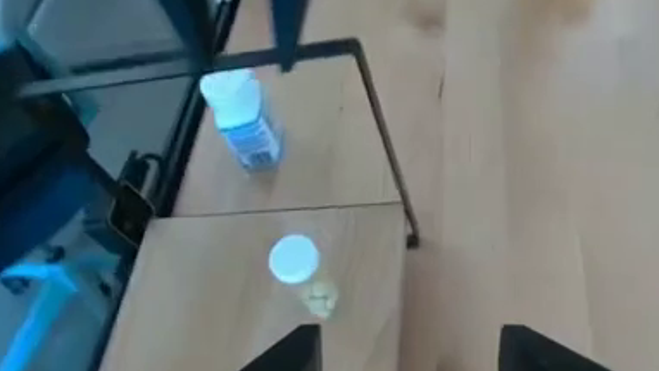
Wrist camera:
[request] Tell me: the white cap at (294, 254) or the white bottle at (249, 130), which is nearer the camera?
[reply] white cap
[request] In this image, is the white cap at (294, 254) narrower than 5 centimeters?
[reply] Yes.
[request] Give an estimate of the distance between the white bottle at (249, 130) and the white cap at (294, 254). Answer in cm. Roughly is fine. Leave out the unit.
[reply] 18
